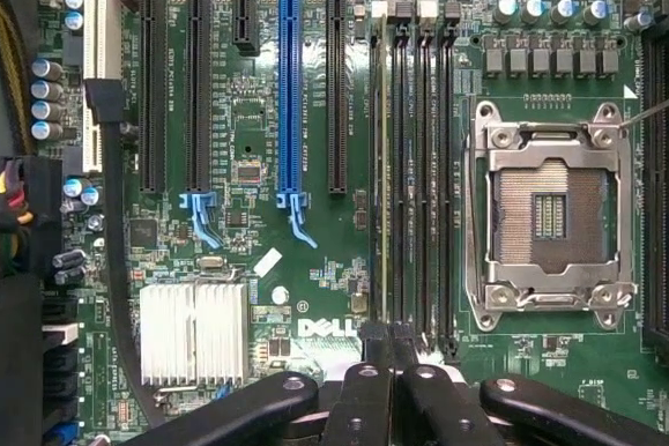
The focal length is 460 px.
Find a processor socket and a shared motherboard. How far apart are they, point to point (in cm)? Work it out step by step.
Processor socket: at (554, 181), depth ≈ 20.4 cm
Shared motherboard: at (417, 209), depth ≈ 20.4 cm
Gap in the image plane ≈ 6.3 cm
Depth gap = 20.4 − 20.4 = 0.0 cm
Total distance = √(gap in the image plane² + depth gap²) = √(6.3² + 0.0²) = 6.3 cm
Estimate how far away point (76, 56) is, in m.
0.200
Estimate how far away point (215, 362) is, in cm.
19.5
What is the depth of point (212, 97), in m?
0.206
